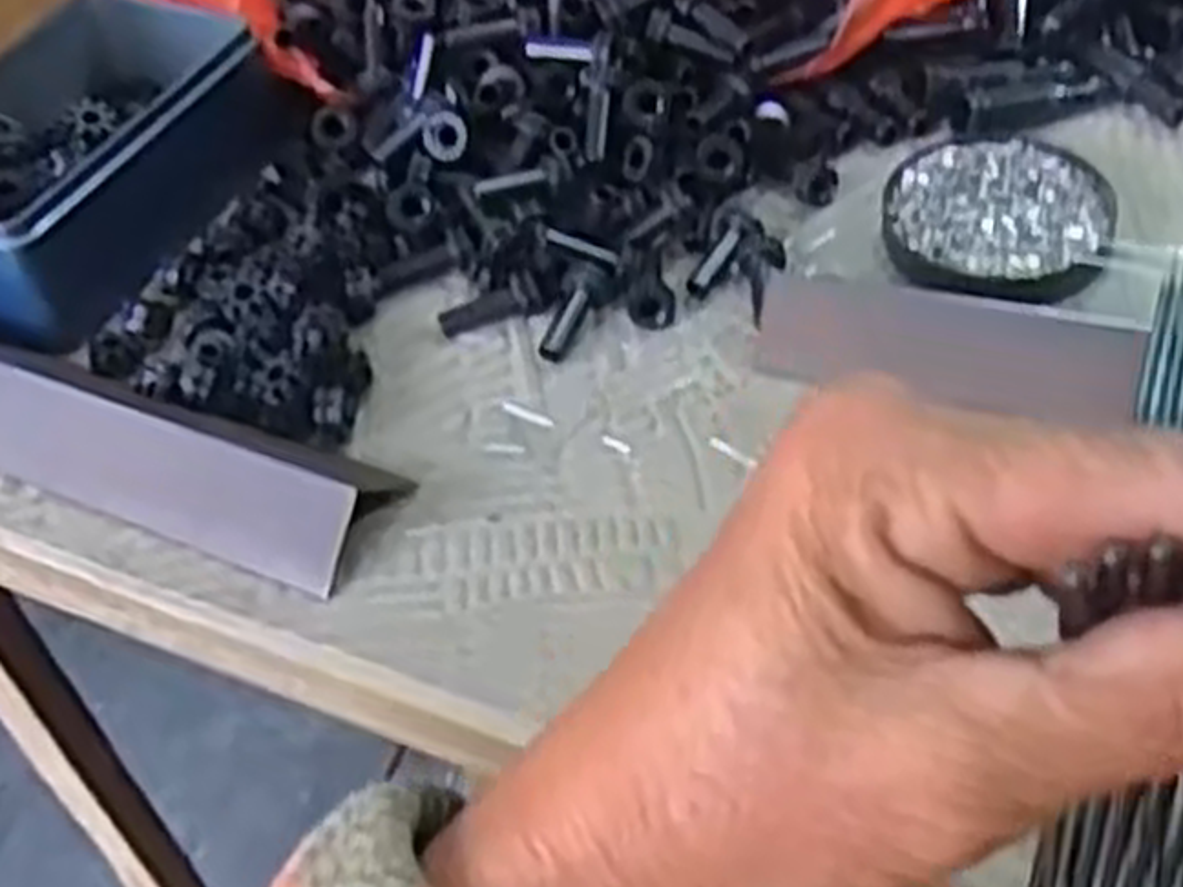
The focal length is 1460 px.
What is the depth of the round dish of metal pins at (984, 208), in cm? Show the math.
Edges: (881, 217), (1118, 217)
Real size ~ 8.9 cm
Size in the image = 1118 - 881 = 237 px
Distance = focal length * real size / size in the image = 1460 * 8.9 / 237 = 54.8 cm
